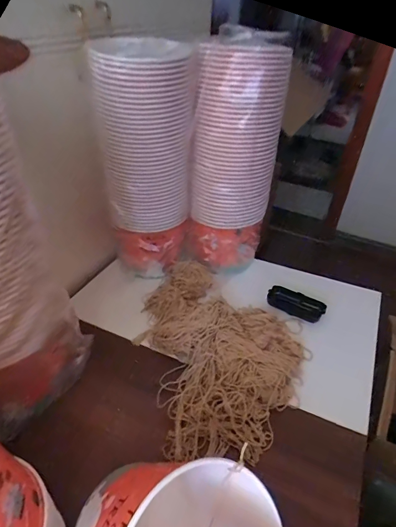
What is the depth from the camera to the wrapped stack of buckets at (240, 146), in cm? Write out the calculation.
Edge pixels: (251, 29), (216, 267)
Actual size across the line of sight ≈ 46.2 cm
Size in the image = √((251 - 216)² + (267 - 29)²) = 241 px
Focal length ≈ 350 px
Distance from the camera = focal length × actual size / size in the image = 350 × 46.2 / 241 = 67.1 cm
